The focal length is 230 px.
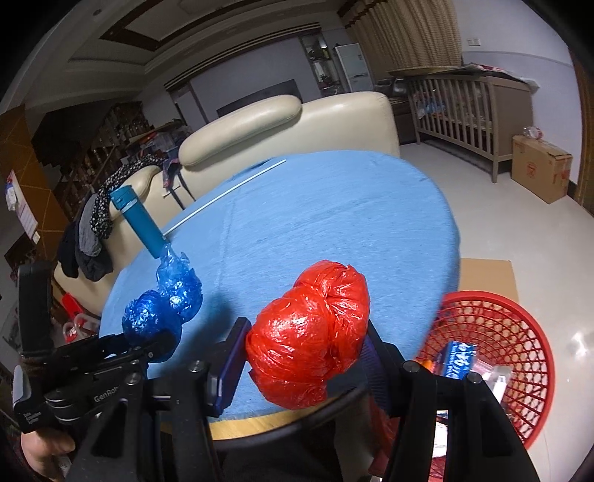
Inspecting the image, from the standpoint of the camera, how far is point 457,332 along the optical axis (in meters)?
0.266

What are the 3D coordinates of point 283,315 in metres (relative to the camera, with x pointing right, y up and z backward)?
(-0.007, -0.025, -0.101)

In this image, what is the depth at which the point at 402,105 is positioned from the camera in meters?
1.944

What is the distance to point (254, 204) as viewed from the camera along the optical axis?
547 millimetres

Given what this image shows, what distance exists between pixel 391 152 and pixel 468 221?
2.252 feet

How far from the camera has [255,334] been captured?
102 mm

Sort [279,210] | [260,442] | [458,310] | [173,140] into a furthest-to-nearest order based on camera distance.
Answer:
[173,140] → [279,210] → [458,310] → [260,442]

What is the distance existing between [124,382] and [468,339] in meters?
0.385

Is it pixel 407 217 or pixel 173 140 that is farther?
pixel 173 140

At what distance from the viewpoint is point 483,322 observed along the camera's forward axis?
0.764ft

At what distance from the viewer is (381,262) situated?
0.880 ft

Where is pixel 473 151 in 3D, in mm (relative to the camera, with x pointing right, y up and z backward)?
(1561, 986, -1444)

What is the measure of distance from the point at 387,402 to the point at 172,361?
0.965 feet

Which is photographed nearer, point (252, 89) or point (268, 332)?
point (268, 332)

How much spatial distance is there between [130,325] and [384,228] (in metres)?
0.338

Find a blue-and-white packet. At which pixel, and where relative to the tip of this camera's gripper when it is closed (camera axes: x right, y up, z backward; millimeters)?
(458,358), offset (187, -80, -76)

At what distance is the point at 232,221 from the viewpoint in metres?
0.517

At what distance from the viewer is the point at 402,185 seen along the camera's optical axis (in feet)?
1.268
